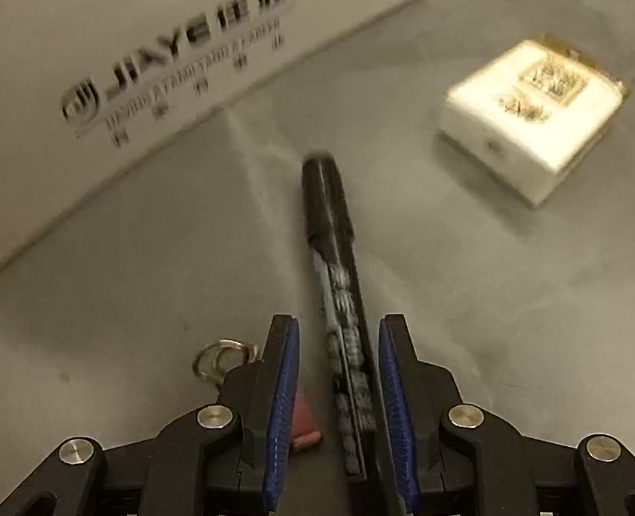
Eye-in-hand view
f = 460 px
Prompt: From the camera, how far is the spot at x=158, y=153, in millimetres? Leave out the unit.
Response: 193

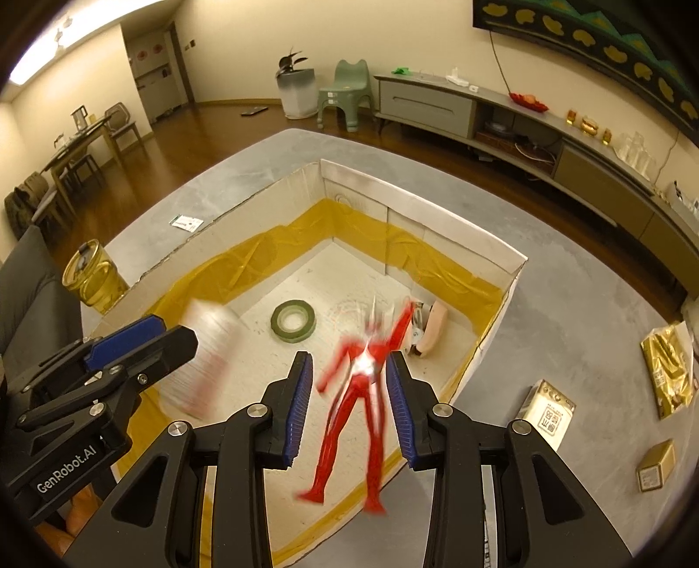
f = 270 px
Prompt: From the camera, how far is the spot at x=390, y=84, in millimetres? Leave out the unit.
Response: 1233

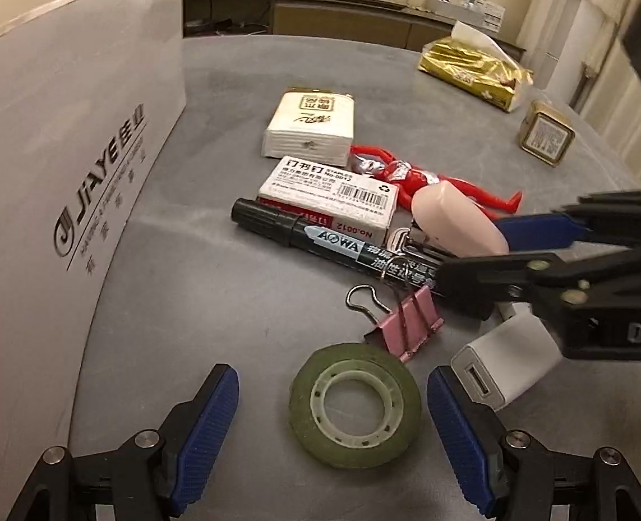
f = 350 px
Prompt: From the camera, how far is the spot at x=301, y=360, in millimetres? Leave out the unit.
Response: 132

